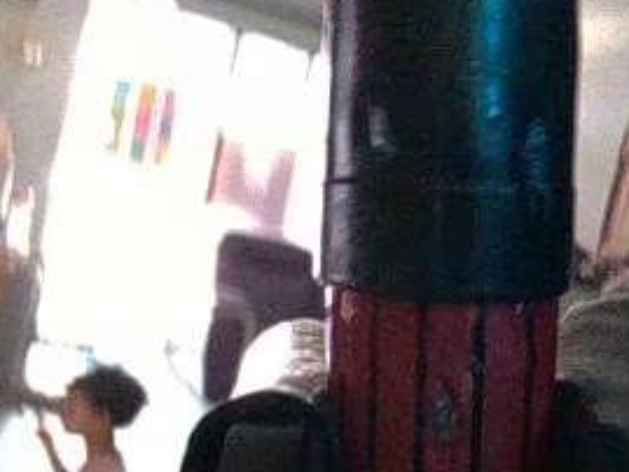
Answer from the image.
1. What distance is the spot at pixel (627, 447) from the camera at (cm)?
It's about 7.5 cm away.
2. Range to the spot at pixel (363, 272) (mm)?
Around 82 mm.
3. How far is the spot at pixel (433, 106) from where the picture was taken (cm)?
It's roughly 7.7 cm from the lens.
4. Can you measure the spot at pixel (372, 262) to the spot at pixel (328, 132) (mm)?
Looks like 20 mm.
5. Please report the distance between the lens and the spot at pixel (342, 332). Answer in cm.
8.4 cm from the camera.
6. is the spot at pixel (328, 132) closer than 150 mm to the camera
yes
